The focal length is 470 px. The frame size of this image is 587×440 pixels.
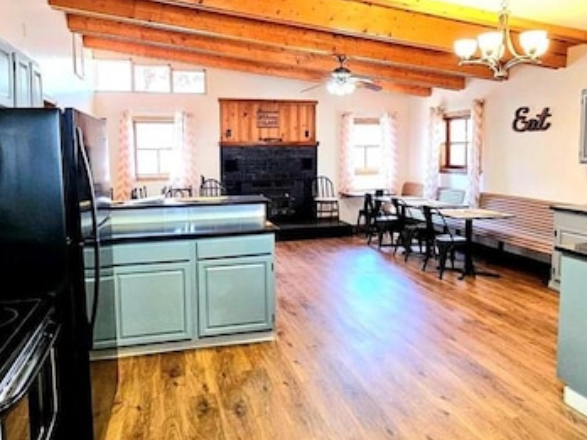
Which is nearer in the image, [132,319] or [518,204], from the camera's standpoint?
[132,319]

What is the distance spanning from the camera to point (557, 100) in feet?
18.2

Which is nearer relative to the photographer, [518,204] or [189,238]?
[189,238]

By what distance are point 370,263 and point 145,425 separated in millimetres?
3980

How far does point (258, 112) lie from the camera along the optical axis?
311 inches

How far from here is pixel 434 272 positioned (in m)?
5.67

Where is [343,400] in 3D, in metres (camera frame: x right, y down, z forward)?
(0.28, 1.02, 2.84)

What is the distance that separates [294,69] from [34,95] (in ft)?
15.5

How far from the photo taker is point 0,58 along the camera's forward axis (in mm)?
2612

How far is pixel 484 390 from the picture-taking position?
2.94 meters

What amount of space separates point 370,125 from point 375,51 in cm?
299

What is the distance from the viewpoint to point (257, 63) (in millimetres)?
7199

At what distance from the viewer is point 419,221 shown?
702 cm

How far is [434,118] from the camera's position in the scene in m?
7.63

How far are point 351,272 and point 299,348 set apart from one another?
7.40ft

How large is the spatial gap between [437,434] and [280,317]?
1.87 m

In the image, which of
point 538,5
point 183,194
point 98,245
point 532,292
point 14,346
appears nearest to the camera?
point 14,346

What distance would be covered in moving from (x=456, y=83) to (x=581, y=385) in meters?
5.47

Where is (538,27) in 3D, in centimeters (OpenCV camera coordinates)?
(220, -174, 416)

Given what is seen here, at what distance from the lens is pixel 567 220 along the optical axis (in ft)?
15.8

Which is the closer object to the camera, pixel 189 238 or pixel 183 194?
pixel 189 238

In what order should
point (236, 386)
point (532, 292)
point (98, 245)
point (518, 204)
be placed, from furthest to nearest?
point (518, 204) > point (532, 292) > point (236, 386) > point (98, 245)

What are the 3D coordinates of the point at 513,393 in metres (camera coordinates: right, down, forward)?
(1.27, 0.99, 2.90)
